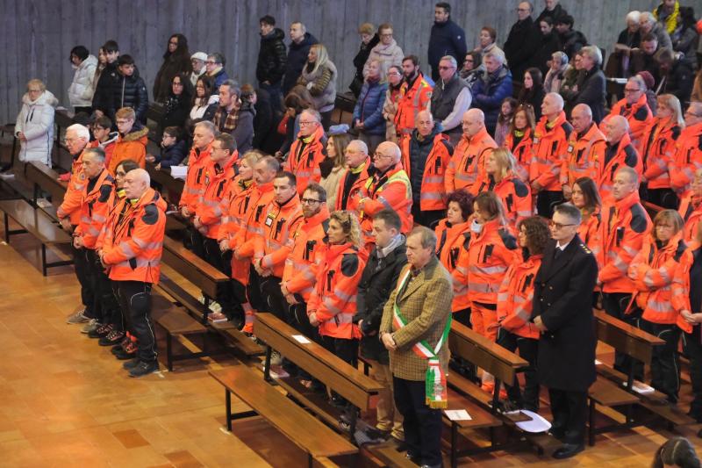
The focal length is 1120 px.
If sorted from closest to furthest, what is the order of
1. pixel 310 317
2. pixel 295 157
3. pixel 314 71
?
pixel 310 317, pixel 295 157, pixel 314 71

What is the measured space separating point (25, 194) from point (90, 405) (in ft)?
20.2

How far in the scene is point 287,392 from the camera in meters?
8.99

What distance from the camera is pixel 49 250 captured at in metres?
13.1

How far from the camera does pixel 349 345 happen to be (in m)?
8.48

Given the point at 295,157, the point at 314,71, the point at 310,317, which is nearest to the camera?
the point at 310,317

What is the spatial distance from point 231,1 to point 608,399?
1178 cm

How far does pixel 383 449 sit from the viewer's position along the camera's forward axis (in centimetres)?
782

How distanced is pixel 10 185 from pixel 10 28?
338 cm

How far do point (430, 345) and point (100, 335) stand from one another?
4.28m

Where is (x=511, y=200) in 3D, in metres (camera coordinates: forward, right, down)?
(10.07, 1.44, -0.30)

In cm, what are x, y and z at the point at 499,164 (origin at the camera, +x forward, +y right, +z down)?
(998, 133, -62)

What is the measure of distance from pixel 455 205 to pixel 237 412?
2421mm

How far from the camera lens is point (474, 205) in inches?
341

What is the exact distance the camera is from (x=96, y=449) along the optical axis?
27.1 ft

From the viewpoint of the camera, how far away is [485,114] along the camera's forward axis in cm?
1395

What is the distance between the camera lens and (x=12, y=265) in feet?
41.1

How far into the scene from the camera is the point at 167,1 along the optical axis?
17.9 meters

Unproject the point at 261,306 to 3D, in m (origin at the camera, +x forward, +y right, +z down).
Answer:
(10.03, -0.81, 0.65)

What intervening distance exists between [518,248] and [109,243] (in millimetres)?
3576

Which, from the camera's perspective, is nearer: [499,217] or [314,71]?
[499,217]

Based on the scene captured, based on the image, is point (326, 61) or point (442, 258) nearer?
point (442, 258)

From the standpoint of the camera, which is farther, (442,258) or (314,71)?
(314,71)
